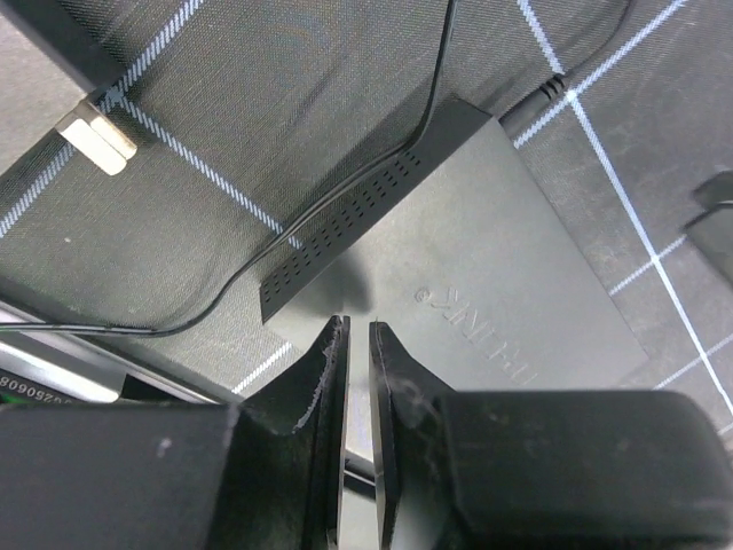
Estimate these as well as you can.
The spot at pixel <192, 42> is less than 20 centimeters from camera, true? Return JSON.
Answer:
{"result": true}
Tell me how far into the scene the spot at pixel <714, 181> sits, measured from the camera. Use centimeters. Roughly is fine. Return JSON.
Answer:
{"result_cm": 17}
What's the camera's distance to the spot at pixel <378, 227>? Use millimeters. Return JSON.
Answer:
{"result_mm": 141}
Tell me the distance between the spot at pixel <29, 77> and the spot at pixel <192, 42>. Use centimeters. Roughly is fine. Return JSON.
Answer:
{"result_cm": 4}
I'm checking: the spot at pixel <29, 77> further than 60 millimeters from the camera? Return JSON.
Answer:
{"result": true}
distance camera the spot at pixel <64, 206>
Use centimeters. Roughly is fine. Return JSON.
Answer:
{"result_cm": 14}
